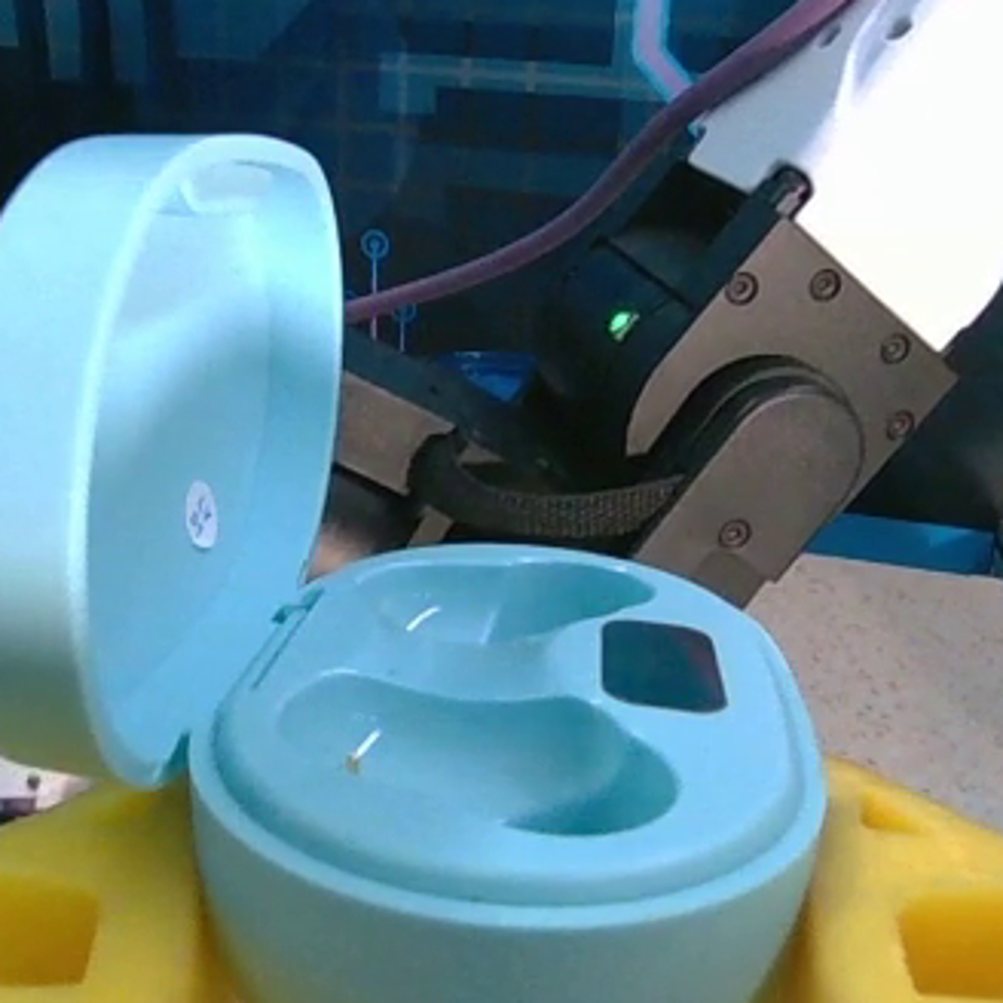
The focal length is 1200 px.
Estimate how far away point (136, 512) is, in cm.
7.9
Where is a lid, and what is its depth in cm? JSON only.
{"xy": [136, 414], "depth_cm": 8.0}
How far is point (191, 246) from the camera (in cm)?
8.6
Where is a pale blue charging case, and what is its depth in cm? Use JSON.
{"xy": [509, 784], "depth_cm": 7.3}
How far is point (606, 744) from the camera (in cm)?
7.2
